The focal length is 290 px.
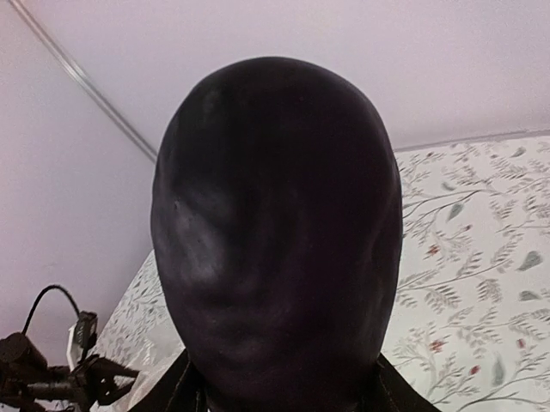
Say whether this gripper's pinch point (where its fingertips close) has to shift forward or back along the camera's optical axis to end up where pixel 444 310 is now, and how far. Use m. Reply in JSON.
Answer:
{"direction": "forward", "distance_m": 0.159}

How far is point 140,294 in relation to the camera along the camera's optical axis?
63.8 cm

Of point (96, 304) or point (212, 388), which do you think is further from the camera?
point (96, 304)

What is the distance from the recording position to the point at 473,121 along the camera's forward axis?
0.364 metres

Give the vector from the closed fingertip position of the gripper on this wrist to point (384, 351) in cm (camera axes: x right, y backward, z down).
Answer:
(11.0, -17.0, 10.0)

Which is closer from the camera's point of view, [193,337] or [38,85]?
[193,337]

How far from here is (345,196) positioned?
0.199ft

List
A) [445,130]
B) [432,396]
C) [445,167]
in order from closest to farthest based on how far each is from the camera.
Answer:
[432,396] → [445,167] → [445,130]

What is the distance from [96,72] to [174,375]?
2.752 feet

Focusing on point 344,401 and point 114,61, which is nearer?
point 344,401

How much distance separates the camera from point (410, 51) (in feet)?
1.100

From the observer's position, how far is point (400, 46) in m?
0.337

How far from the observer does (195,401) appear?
0.247 feet

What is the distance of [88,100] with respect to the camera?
2.279 ft

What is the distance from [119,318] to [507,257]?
782mm

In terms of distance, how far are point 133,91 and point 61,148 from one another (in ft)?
0.849

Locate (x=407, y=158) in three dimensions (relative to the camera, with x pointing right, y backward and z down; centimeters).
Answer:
(20.7, -42.8, -7.3)

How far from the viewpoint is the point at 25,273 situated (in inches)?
21.27

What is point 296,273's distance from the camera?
5.8 centimetres

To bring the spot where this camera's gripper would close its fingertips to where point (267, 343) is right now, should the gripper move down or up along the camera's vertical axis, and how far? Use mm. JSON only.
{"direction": "up", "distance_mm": 22}

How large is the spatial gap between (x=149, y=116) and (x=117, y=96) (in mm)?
122

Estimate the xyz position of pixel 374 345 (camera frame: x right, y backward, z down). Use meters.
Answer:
(0.027, -0.072, 0.039)

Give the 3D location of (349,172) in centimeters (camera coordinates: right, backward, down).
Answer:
(1.6, -6.1, -0.7)

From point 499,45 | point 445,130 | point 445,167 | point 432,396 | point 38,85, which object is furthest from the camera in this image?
point 38,85

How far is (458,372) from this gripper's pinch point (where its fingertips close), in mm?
223

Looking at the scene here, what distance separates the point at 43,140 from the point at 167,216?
2.684 feet

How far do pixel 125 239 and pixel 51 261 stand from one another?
23.0 cm
